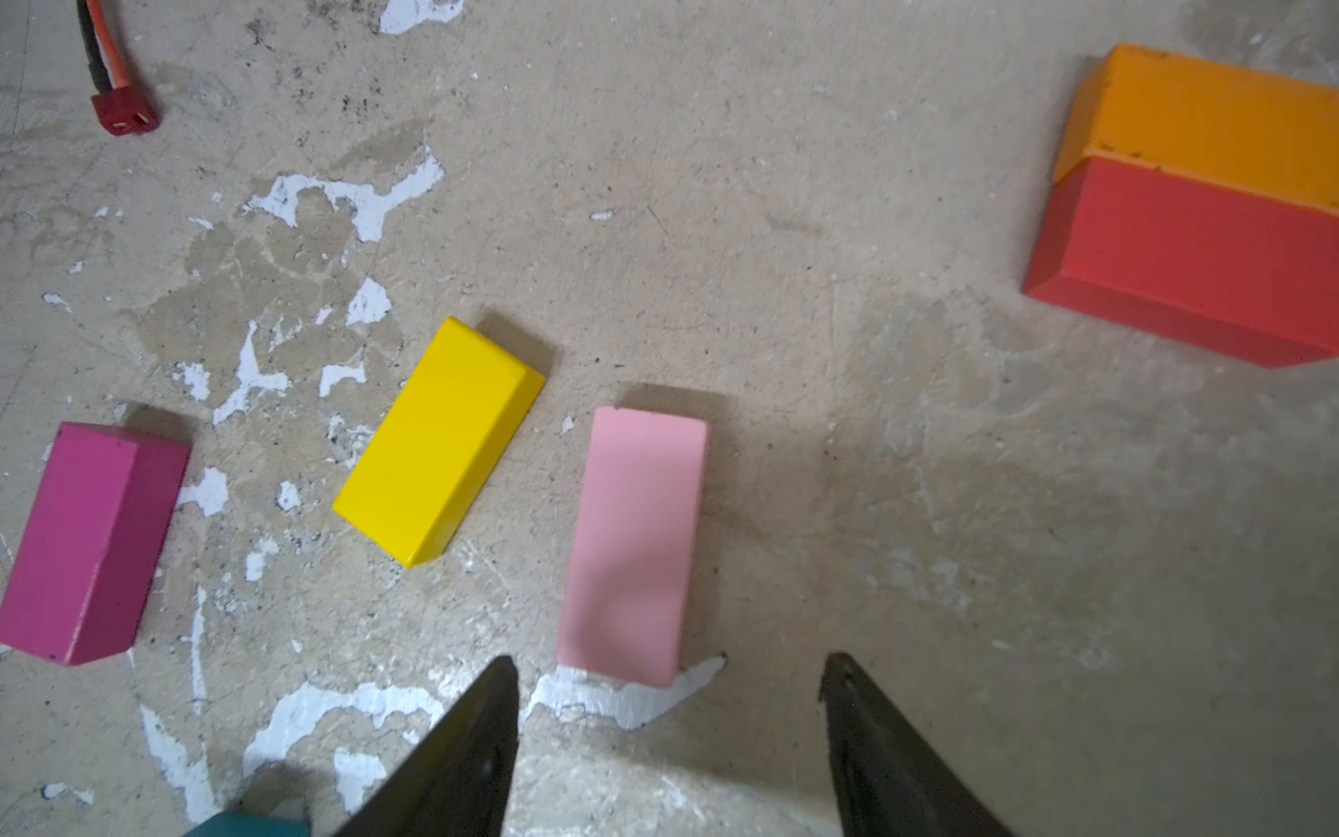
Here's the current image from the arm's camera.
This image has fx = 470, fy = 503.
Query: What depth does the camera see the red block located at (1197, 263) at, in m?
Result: Roughly 0.106 metres from the viewpoint.
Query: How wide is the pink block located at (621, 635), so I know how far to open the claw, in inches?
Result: My estimate is 1.1 inches.
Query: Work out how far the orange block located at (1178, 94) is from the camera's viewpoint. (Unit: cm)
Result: Depth: 11.2 centimetres.
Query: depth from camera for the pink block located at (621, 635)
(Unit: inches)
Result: Estimated at 4.4 inches.
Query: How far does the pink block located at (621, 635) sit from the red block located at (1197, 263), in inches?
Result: My estimate is 6.1 inches.
